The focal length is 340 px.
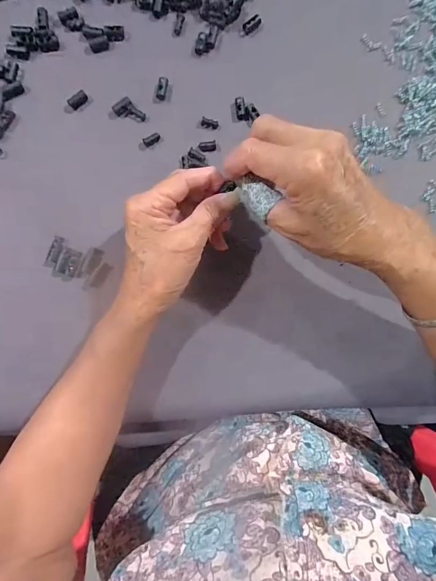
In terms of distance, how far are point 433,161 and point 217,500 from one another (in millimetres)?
382

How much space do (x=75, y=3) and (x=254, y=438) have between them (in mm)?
454

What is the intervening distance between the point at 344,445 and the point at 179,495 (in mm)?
171

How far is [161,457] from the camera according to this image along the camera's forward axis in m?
0.373

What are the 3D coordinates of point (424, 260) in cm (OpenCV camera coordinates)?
(13.8, -2.0, 22.7)

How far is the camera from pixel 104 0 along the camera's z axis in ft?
1.074

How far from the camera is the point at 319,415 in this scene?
0.385 metres

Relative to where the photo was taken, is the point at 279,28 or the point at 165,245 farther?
the point at 279,28

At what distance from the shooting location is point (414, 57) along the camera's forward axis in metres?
0.348

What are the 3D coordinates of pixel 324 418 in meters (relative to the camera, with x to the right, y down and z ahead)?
(0.120, 0.145, 0.384)

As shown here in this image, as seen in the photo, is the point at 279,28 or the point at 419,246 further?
the point at 279,28

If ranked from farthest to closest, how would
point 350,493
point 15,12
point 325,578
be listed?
point 15,12 > point 350,493 > point 325,578

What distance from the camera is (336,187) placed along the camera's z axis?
207 mm

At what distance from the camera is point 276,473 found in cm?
28.6

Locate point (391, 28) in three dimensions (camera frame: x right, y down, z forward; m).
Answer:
(0.180, -0.271, 0.352)

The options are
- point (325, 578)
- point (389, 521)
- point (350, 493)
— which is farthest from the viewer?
point (350, 493)

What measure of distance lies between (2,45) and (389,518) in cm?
49.5

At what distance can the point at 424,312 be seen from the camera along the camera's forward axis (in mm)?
245

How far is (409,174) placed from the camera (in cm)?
34.6

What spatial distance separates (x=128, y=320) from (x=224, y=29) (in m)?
0.298

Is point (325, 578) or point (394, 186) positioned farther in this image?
point (394, 186)

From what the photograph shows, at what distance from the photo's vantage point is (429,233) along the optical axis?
23.3 cm

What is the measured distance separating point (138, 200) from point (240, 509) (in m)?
0.234
